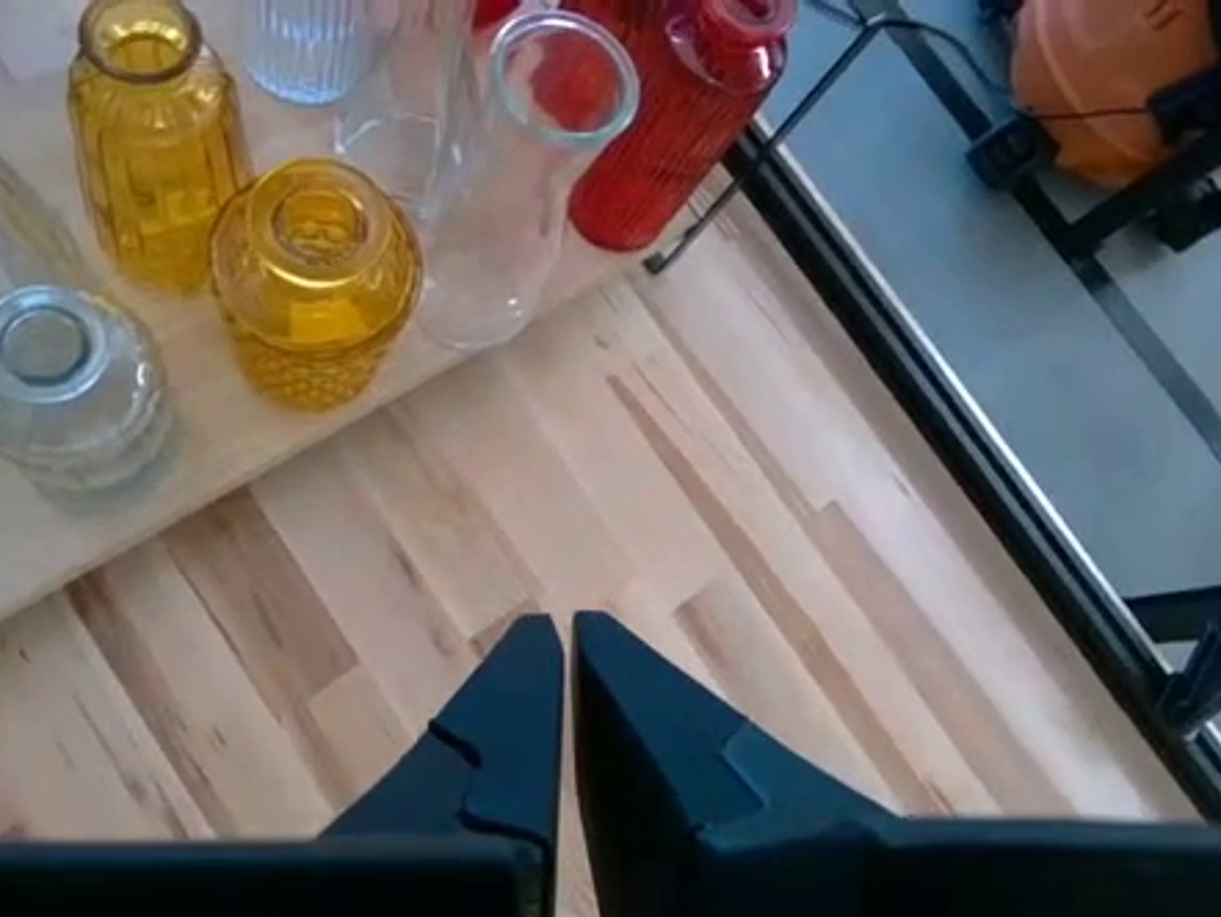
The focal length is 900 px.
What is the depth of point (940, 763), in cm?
44.6
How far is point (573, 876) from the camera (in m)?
0.39
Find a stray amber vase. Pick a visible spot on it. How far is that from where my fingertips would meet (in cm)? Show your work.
Where the fingertips would meet: at (565, 650), depth: about 10.9 cm
Stray amber vase: at (316, 263), depth: about 28.5 cm
Forward = object depth - fingertip depth = 28.5 - 10.9 = 17.6 cm
Right of the fingertips: about -6.2 cm
Down from the fingertips: about -9.3 cm
Straight-line distance = sqrt(forward^2 + right^2 + down^2) = sqrt(17.6^2 + (-6.2)^2 + (-9.3)^2) = 20.8 cm
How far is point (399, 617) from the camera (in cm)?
40.5
